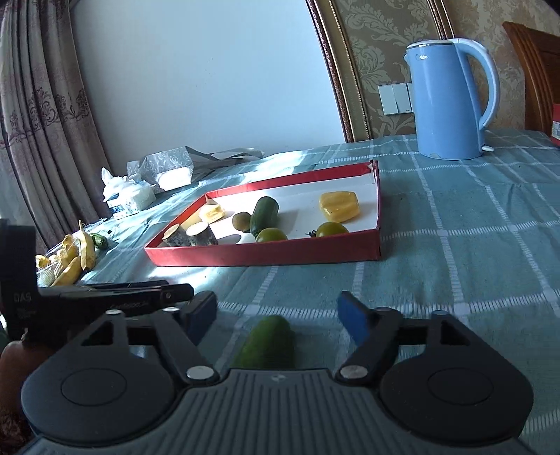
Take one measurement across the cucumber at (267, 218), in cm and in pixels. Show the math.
Actual size ≈ 3.3 cm
Edges: (252, 214), (276, 221)
Size in the image = √((276 − 252)² + (221 − 214)²) = 25 px
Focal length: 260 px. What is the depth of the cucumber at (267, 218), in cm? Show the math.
Distance from the camera = focal length × actual size ÷ size in the image = 260 × 3.3 ÷ 25 = 34.3 cm
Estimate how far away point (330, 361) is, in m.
0.160
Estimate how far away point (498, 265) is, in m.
0.170
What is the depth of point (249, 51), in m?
0.734
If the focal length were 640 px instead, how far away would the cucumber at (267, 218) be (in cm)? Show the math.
Distance from the camera = focal length × actual size ÷ size in the image = 640 × 3.3 ÷ 25 = 84.5 cm
